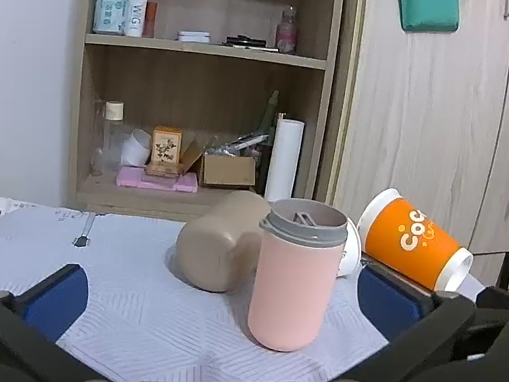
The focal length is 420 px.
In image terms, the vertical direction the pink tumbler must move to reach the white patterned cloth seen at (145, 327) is down.
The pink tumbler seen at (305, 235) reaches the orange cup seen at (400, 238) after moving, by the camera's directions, 14.8 cm right, 3.4 cm down and 16.8 cm forward.
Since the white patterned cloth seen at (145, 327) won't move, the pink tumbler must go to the left in the image to meet it.
